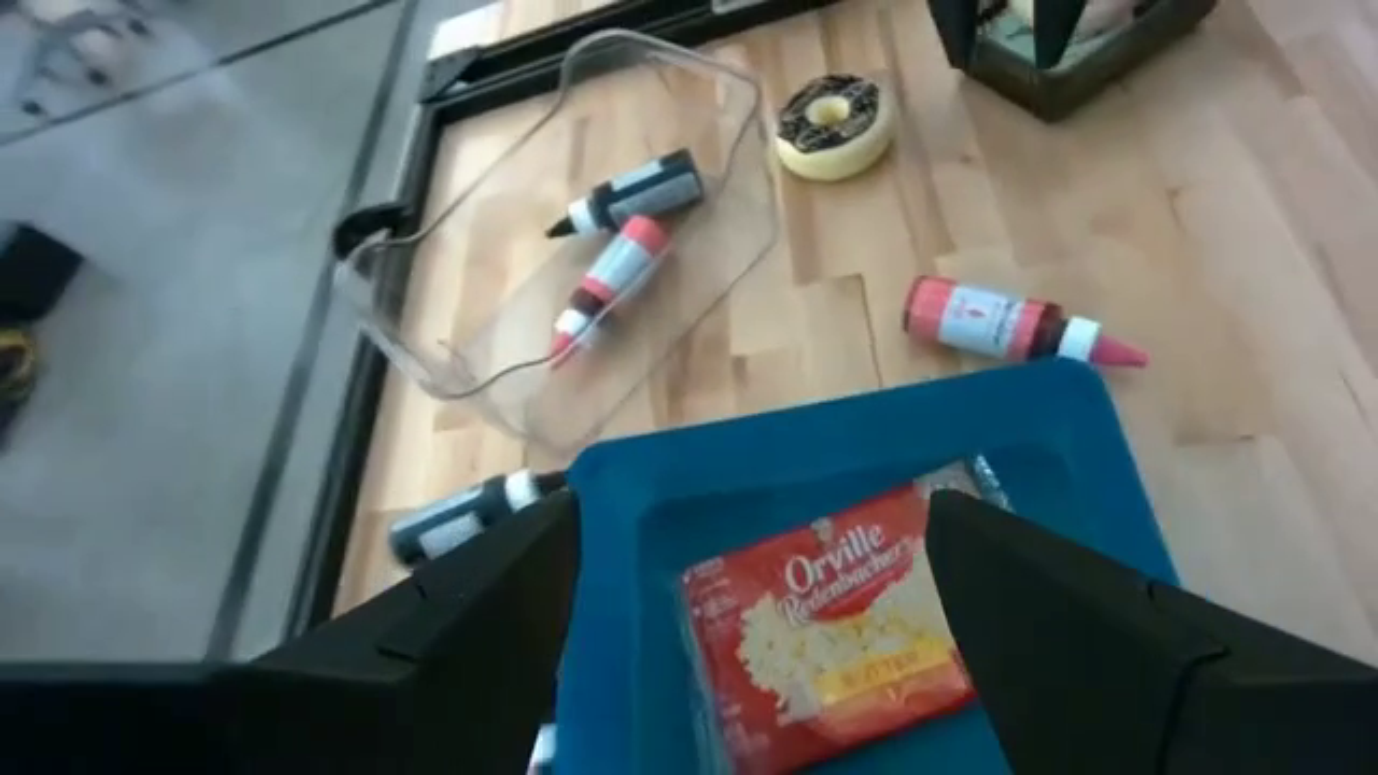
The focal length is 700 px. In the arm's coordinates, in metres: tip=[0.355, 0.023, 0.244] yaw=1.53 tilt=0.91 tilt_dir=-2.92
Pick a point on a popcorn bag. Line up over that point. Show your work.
Popcorn bag: at (825, 649)
Going straight down, the gripper lands at: (894, 694)
Gap right in the picture ~ -0.029 m
Gap up in the picture ~ 0.021 m
Picture right, in the arm's axes = (cos(yaw), sin(yaw)) = (cos(1.53), sin(1.53)) = (0.041, 0.999)
Picture up, in the arm's axes = (-sin(yaw), cos(yaw)) = (-0.999, 0.041)
Move = gap right * picture right + gap up * picture up = -0.029 * (0.041, 0.999) + 0.021 * (-0.999, 0.041) = (-0.022, -0.028) m
Target = tip + move = (0.355, 0.023) + (-0.022, -0.028) = (0.333, -0.005) m
Distance to move = sqrt((-0.022)**2 + (-0.028)**2) = 0.036 m
Lined up to begin with (within 0.02 m)? 0.036 >= 0.02, so no
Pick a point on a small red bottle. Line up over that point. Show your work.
Small red bottle: at (993, 323)
Going straight down, the gripper lands at: (894, 694)
Gap right in the picture ~ 0.075 m
Gap up in the picture ~ 0.174 m
Picture right, in the arm's axes = (cos(yaw), sin(yaw)) = (cos(1.53), sin(1.53)) = (0.041, 0.999)
Picture up, in the arm's axes = (-sin(yaw), cos(yaw)) = (-0.999, 0.041)
Move = gap right * picture right + gap up * picture up = 0.075 * (0.041, 0.999) + 0.174 * (-0.999, 0.041) = (-0.171, 0.082) m
Target = tip + move = (0.355, 0.023) + (-0.171, 0.082) = (0.184, 0.105) m
Distance to move = sqrt((-0.171)**2 + 0.082**2) = 0.190 m
Lined up to begin with (within 0.02 m)? 0.190 >= 0.02, so no
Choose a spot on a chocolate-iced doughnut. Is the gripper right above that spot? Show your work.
Chocolate-iced doughnut: at (834, 132)
Going straight down, the gripper lands at: (894, 694)
Gap right in the picture ~ 0.010 m, ignoring height (the point only appears left of the landing spot because of the viewpoint)
Gap up in the picture ~ 0.346 m
Picture right, in the arm's axes = (cos(yaw), sin(yaw)) = (cos(1.53), sin(1.53)) = (0.041, 0.999)
Picture up, in the arm's axes = (-sin(yaw), cos(yaw)) = (-0.999, 0.041)
Move = gap right * picture right + gap up * picture up = 0.010 * (0.041, 0.999) + 0.346 * (-0.999, 0.041) = (-0.345, 0.024) m
Target = tip + move = (0.355, 0.023) + (-0.345, 0.024) = (0.010, 0.047) m
Distance to move = sqrt((-0.345)**2 + 0.024**2) = 0.346 m
Lined up (within 0.02 m)? 0.346 >= 0.02, so no
